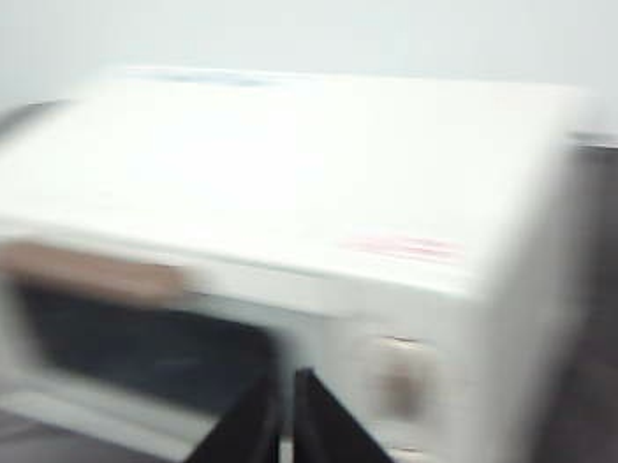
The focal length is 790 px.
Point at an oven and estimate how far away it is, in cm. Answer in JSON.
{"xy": [268, 264], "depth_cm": 37.6}
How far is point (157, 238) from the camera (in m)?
0.408
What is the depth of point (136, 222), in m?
0.425
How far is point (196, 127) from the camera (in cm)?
51.2
